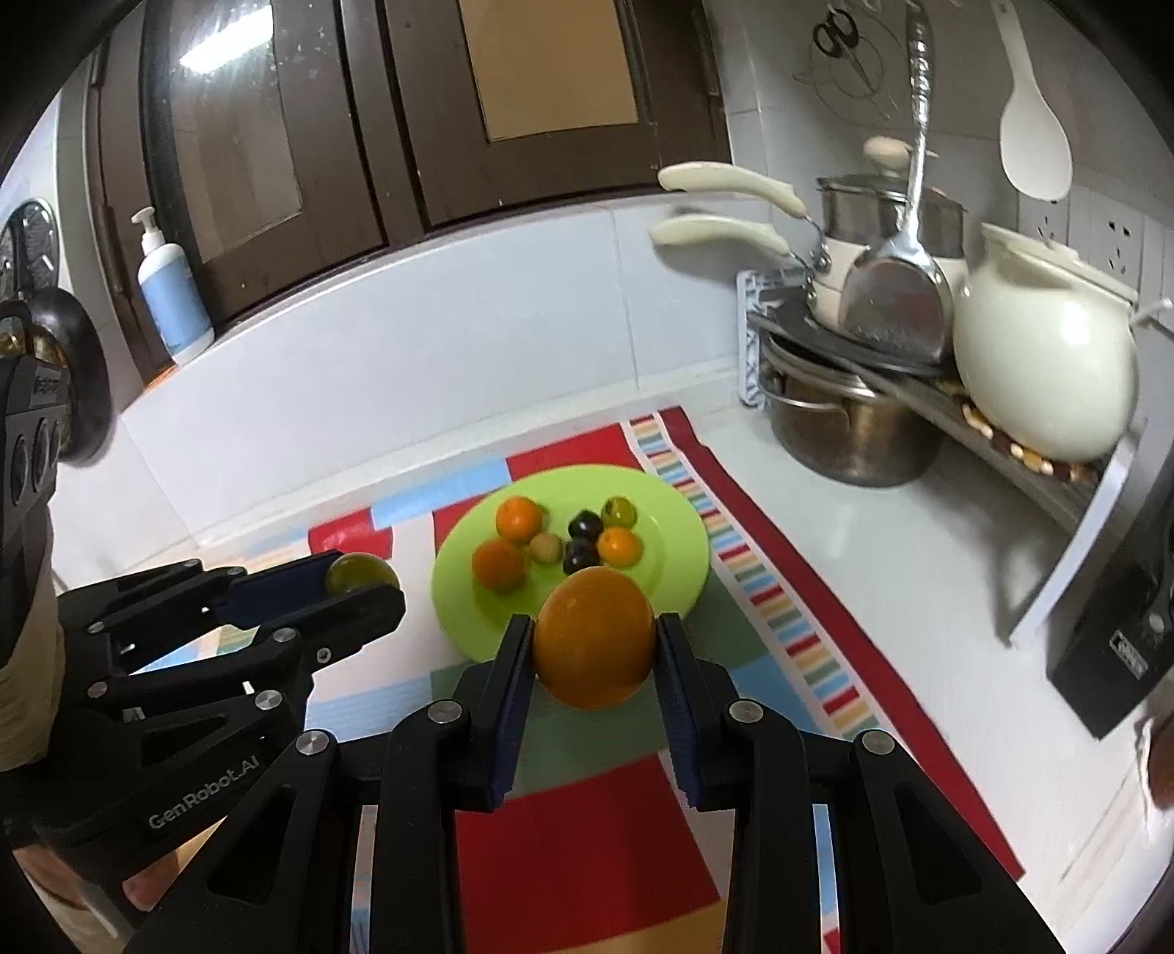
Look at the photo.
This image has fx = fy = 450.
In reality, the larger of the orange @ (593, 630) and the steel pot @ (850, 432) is the steel pot.
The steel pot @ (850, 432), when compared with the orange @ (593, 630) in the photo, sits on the right.
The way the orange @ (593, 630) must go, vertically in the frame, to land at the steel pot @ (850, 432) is up.
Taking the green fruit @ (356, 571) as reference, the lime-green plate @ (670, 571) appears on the right side in the photo.
